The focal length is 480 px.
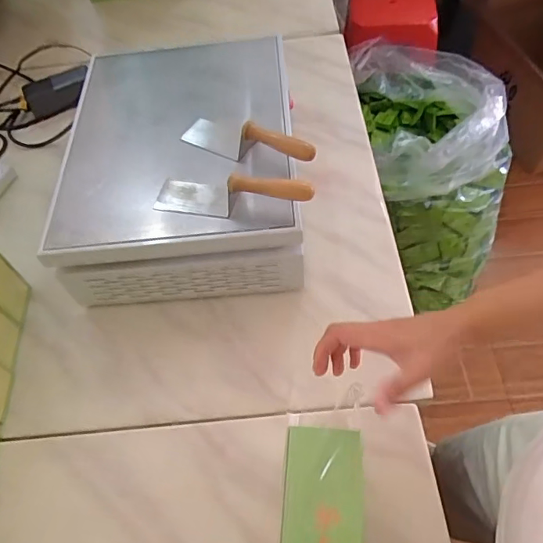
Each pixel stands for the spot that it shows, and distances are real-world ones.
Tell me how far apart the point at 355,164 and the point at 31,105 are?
602 millimetres

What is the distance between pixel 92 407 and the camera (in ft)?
1.983

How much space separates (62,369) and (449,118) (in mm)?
1223

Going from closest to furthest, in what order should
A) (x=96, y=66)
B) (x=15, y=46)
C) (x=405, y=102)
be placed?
(x=96, y=66) → (x=15, y=46) → (x=405, y=102)

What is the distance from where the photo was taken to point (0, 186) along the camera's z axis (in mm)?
798

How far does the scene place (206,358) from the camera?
626mm

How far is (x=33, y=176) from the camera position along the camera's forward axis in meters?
0.826

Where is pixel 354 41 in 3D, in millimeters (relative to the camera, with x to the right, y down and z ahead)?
(249, -694, 1456)

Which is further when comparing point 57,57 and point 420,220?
point 420,220

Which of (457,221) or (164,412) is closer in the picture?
(164,412)

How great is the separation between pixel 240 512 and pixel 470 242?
1.044m

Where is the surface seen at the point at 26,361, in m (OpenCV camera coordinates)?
(-0.330, 0.120, 0.650)

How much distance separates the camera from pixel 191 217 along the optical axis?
0.580 m

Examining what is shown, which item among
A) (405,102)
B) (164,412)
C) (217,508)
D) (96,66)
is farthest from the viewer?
(405,102)

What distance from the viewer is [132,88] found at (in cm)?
73.8

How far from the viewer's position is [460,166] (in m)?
1.183

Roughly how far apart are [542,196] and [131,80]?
1.464 metres

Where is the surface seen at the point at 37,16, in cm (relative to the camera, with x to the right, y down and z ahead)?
(-57.8, -63.2, 119.7)

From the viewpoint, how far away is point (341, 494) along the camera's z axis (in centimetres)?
41.2

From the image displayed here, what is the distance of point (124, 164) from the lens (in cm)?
63.8

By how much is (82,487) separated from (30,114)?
667 millimetres

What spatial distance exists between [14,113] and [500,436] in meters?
0.939
